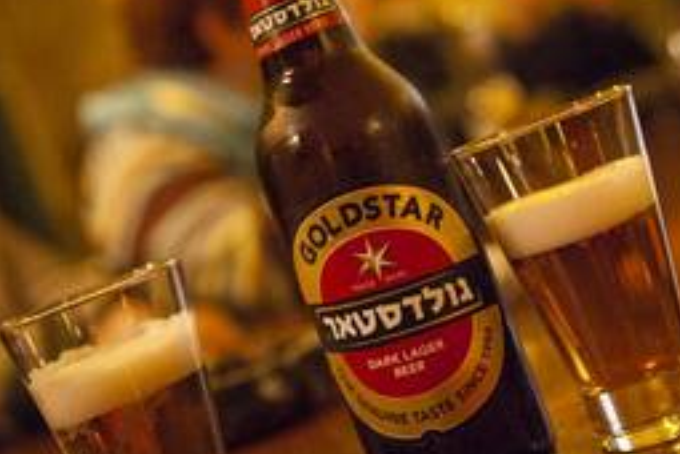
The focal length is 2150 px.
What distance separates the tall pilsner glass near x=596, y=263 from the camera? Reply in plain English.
In camera coordinates, the tall pilsner glass near x=596, y=263 has a depth of 80.0 centimetres.

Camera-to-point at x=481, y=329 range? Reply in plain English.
The point at x=481, y=329 appears at a camera distance of 80.8 centimetres.

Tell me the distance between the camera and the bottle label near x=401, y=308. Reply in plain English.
The range from the camera to the bottle label near x=401, y=308 is 79.7 centimetres.

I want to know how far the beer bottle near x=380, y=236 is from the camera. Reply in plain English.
In camera coordinates, the beer bottle near x=380, y=236 has a depth of 79.5 centimetres.

